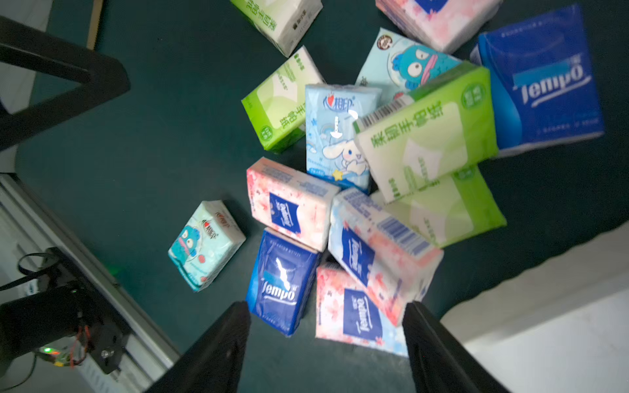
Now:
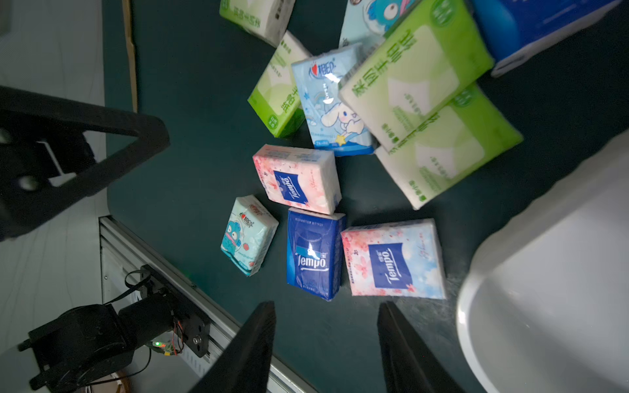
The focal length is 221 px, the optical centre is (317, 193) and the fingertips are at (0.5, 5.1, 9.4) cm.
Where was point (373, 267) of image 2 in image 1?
[345, 313]
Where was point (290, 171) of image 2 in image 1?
[290, 199]
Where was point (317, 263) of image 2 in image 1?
[285, 294]
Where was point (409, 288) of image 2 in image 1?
[378, 340]
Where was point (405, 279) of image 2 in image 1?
[376, 331]
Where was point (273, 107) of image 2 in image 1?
[270, 118]
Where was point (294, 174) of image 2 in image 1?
[294, 203]
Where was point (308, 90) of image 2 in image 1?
[317, 117]
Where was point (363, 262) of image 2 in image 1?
[335, 305]
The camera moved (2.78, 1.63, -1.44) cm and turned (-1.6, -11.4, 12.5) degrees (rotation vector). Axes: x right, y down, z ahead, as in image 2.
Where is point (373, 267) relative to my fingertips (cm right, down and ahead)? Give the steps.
In image 1: (345, 313)
Lens distortion: small
Corrected for the turn = (345, 313) rotated by (1.6, 11.4, -12.5) degrees = (417, 298)
Disparity in x = 417 - 373 = 44 px
Pixels from centre = 417 - 317 = 100 px
Depth = (focal length * move right - pixels from centre * move ahead) / disparity = (221 * 2.78 - 100 * (-1.44)) / 44 = (614.38 - (-144)) / 44 = 758.38 / 44 = 17.2 cm
Right of the camera ~ 4.4 cm
Down from the camera ~ 5.4 cm
Offset = (right, down, depth) - fingertips = (4.4, 5.4, 17.2) - (0.5, 5.1, 9.4) = (3.9, 0.3, 7.8) cm
Is that point where the fingertips would close? no
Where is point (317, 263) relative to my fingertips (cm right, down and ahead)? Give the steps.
In image 1: (285, 294)
Lens distortion: small
Corrected for the turn = (285, 294) rotated by (1.6, 11.4, -12.5) degrees = (351, 286)
Disparity in x = 351 - 317 = 34 px
Pixels from centre = 351 - 317 = 34 px
Depth = (focal length * move right - pixels from centre * move ahead) / disparity = (221 * 2.78 - 34 * (-1.44)) / 34 = (614.38 - (-48.96)) / 34 = 663.34 / 34 = 19.5 cm
Right of the camera ~ 0.0 cm
Down from the camera ~ 5.8 cm
Offset = (right, down, depth) - fingertips = (0.0, 5.8, 19.5) - (0.5, 5.1, 9.4) = (-0.5, 0.7, 10.1) cm
Is that point where the fingertips would close? no
